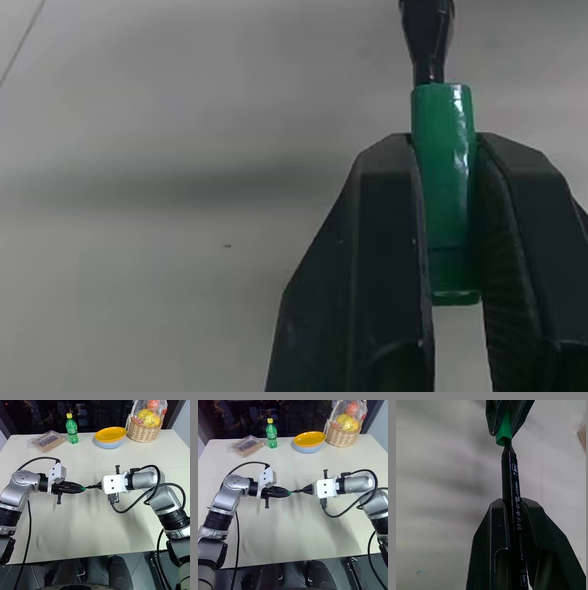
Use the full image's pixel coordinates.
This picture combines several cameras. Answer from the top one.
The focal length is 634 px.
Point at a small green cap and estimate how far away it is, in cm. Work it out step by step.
Position in the image: (443, 183)
Endpoints: (440, 83), (458, 303)
Span in the image = sqrt((458 - 440)**2 + (303 - 83)**2) = 221 px
Real span ~ 3.4 cm
Depth = focal length * real span / span in the image = 634 * 3.4 / 221 = 9.8 cm
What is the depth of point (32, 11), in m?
0.262
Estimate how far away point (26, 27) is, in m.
0.256
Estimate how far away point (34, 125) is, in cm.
22.4
